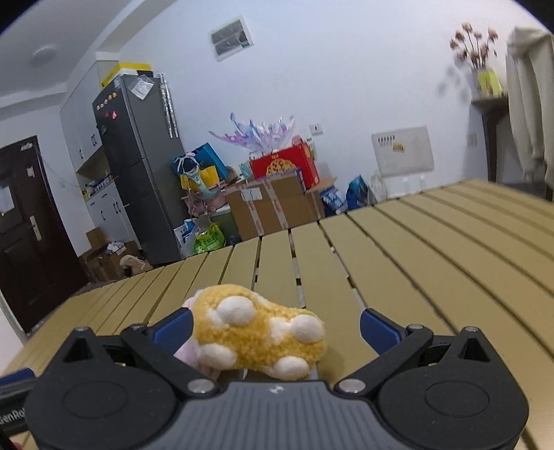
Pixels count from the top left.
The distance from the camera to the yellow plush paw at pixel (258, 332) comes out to 0.16 m.
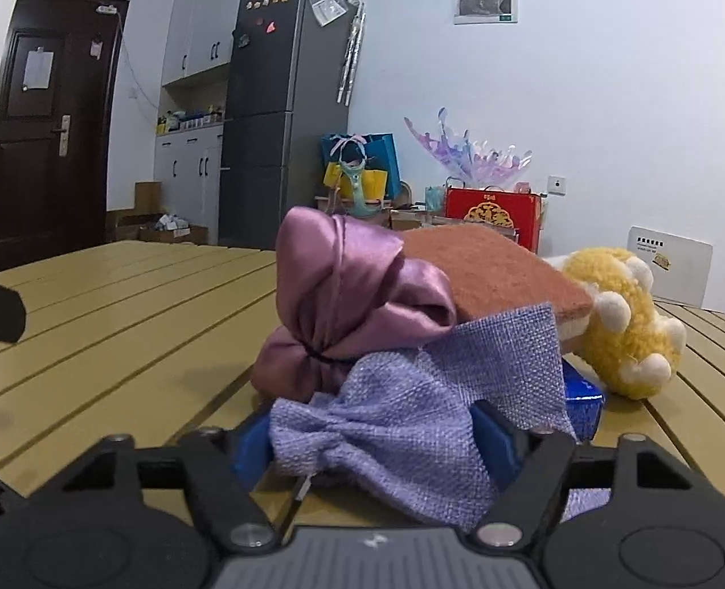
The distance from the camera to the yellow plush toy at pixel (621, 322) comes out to 0.19 m.
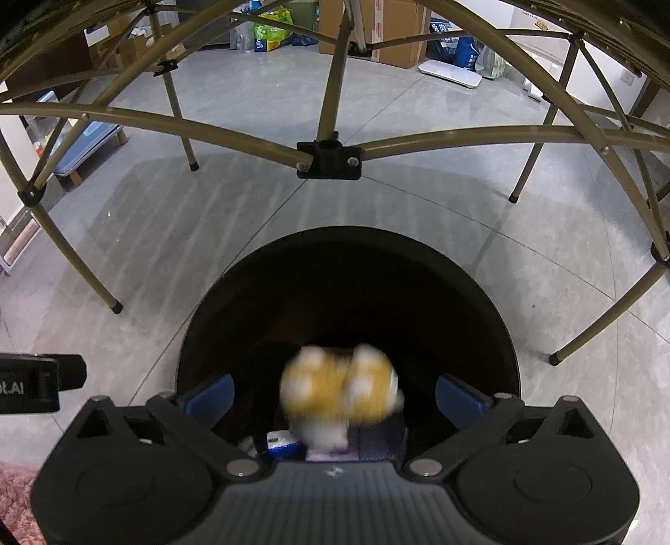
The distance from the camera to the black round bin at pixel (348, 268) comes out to 0.25 m.
